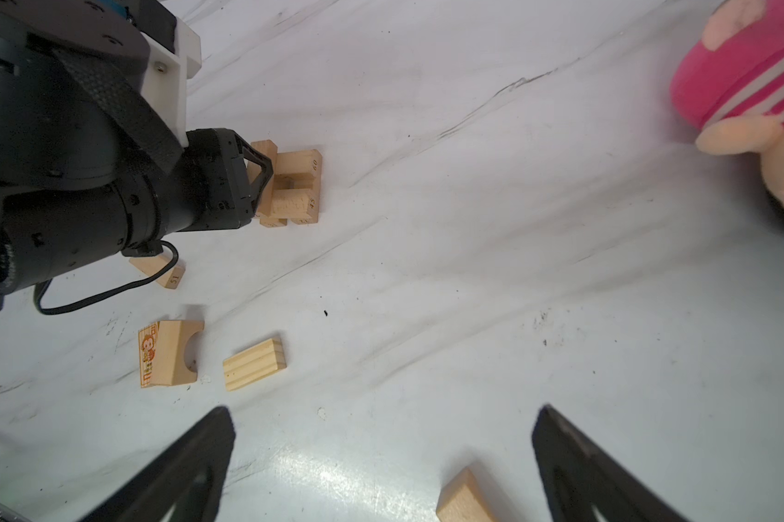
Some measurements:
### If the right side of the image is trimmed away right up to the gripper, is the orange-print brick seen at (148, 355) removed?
no

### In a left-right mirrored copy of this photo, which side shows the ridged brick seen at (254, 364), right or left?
right

